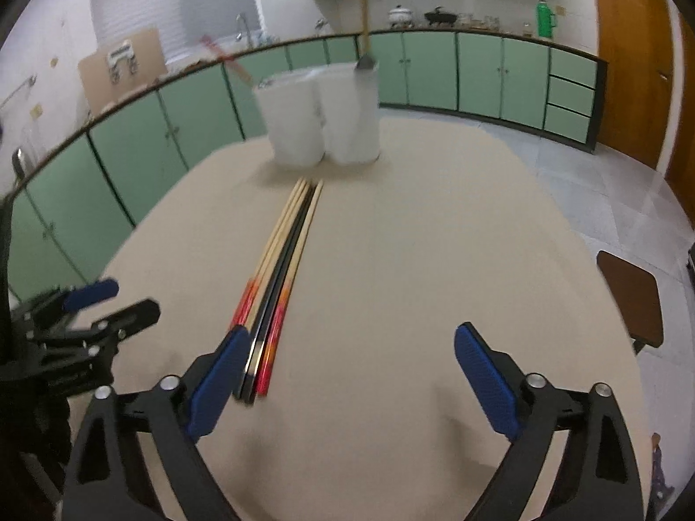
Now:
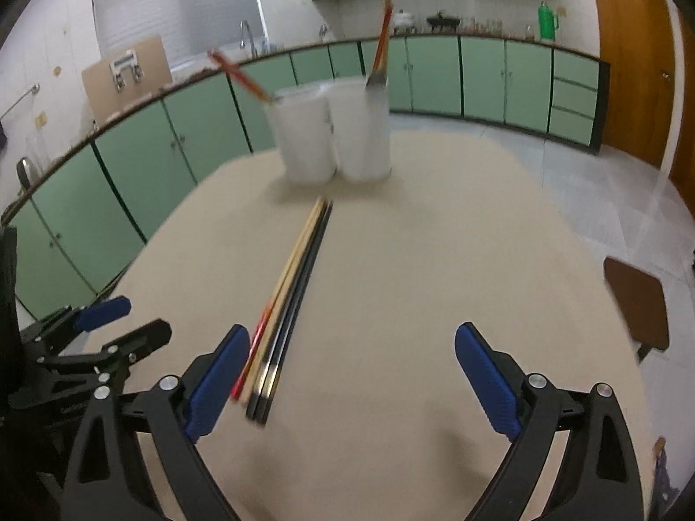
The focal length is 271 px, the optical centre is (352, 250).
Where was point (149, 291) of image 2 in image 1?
[136, 271]
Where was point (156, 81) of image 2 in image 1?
[152, 72]
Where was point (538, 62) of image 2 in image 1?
[535, 59]
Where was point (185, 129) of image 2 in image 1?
[180, 119]
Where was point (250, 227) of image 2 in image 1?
[237, 208]
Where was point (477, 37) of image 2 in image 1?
[475, 33]
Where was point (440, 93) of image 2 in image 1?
[435, 88]
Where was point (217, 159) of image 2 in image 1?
[211, 150]
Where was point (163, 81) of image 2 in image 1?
[158, 72]
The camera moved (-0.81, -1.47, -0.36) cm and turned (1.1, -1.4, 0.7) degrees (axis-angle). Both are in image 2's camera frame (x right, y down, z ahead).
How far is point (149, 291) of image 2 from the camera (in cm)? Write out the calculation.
In image 1: (136, 271)
Lens distortion: too large to triangulate
Depth by eye ≈ 24.4 cm
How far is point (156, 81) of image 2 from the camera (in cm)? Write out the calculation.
In image 1: (152, 72)
Lens distortion: too large to triangulate
Depth by eye ≈ 101.1 cm
